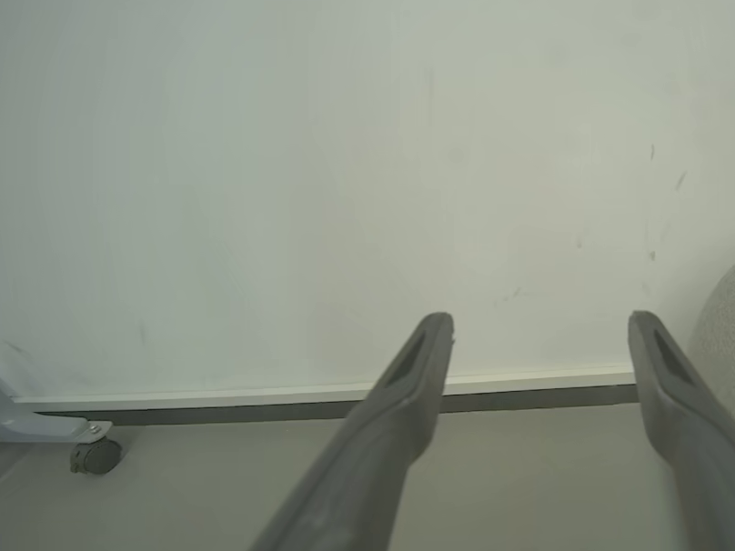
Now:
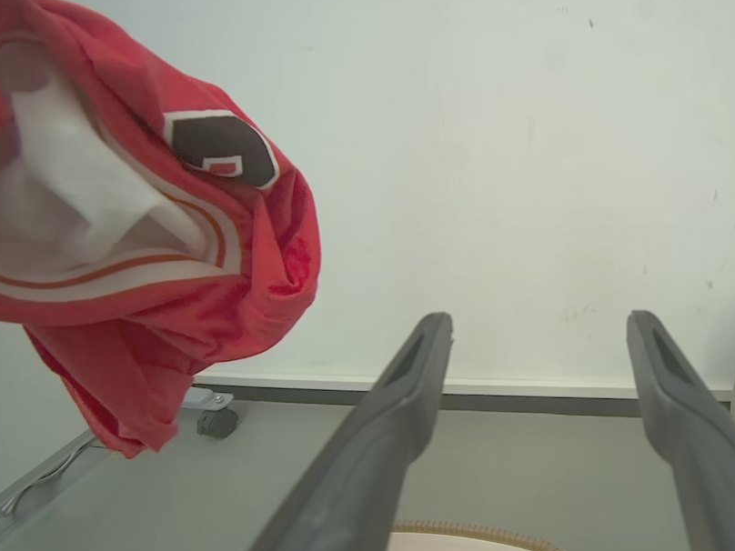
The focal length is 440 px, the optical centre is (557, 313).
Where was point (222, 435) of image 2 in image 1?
[102, 470]
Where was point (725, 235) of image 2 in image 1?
[666, 198]
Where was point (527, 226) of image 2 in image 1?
[435, 199]
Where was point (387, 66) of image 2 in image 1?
[235, 3]
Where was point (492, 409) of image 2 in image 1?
hidden
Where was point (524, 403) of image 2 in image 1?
[456, 402]
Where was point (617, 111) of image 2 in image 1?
[529, 50]
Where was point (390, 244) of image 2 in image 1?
[272, 230]
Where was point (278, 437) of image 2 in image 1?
[171, 467]
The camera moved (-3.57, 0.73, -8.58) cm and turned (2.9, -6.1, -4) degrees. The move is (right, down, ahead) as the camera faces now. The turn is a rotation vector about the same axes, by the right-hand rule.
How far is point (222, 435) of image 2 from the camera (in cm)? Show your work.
In image 1: (102, 470)
Lens distortion: too large to triangulate
Depth by eye ≈ 78.2 cm
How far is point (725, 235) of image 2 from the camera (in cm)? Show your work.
In image 1: (666, 198)
Lens distortion: small
With the camera's turn undone = (666, 198) rotated by (-2.9, 6.1, 4) degrees = (723, 228)
Shift in y = 228 - 235 = -7 px, too small to triangulate
Depth by eye ≈ 57.6 cm
